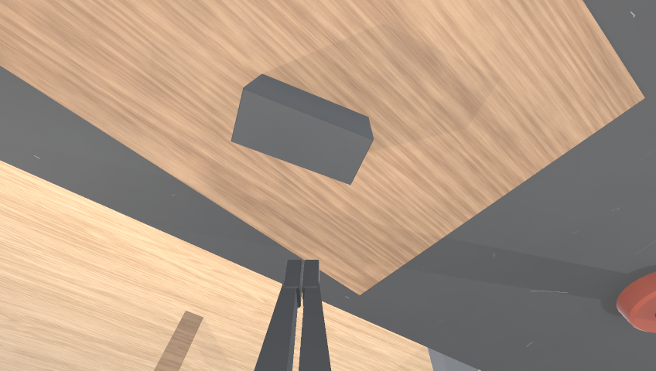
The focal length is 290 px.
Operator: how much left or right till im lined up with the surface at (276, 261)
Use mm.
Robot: That's 49 mm left.
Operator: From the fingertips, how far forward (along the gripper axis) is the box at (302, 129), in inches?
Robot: Something like 4.0 in.
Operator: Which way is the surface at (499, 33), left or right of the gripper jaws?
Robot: right
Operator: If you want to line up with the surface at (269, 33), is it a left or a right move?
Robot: It's left for the surface at (269, 33).
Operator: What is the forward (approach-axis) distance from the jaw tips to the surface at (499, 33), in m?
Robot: About 0.147 m, forward only.
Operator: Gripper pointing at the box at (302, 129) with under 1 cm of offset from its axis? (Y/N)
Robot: N
